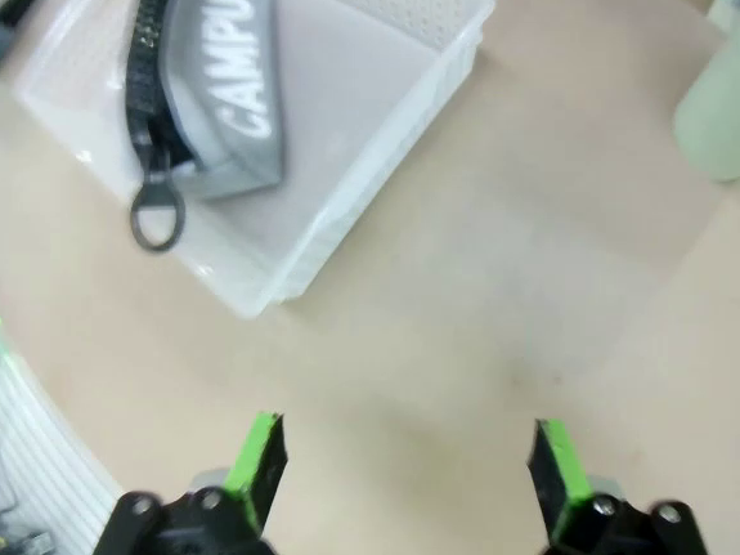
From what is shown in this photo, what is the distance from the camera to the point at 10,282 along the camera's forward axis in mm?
442

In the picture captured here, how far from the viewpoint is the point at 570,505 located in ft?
0.305

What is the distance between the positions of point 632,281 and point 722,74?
129 mm

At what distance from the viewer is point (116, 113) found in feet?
1.266

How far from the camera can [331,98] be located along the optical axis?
12.10 inches

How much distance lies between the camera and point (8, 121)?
0.474 metres

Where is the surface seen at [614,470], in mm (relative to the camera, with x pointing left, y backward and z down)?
(-145, -235, 113)

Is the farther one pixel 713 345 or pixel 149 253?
pixel 149 253

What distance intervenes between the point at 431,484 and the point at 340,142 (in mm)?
230

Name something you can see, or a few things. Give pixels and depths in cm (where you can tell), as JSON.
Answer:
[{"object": "pouch", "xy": [232, 81]}, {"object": "basket", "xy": [472, 32], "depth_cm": 22.1}]

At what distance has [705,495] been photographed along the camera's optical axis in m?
0.209

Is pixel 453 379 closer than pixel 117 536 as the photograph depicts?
No

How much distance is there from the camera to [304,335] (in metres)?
0.309

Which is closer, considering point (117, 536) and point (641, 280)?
point (117, 536)

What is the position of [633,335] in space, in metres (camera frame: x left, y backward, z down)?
(-0.151, -0.238, 0.032)

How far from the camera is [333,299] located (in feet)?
0.992

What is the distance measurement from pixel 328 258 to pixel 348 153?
0.070 m

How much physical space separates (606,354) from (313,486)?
211mm
